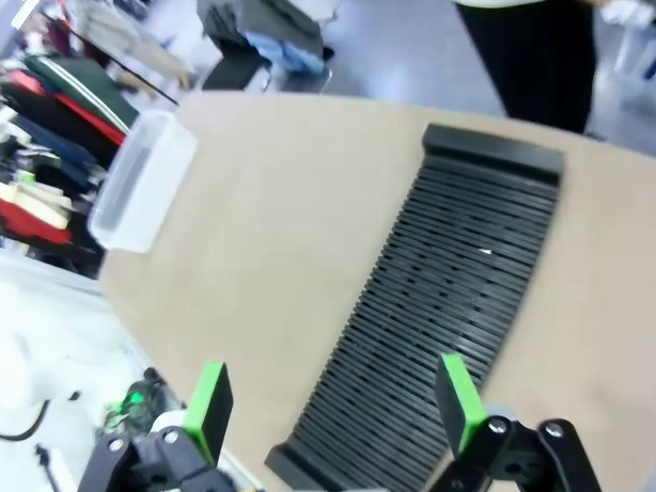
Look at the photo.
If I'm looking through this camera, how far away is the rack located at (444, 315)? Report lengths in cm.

40.4 cm.

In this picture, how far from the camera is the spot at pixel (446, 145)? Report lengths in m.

0.445 m.

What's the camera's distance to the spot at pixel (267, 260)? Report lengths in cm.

60.4 cm.

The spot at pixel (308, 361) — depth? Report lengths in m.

0.503 m.

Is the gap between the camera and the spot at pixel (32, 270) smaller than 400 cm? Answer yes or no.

Yes.

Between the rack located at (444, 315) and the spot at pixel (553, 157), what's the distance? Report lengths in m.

0.212 m.

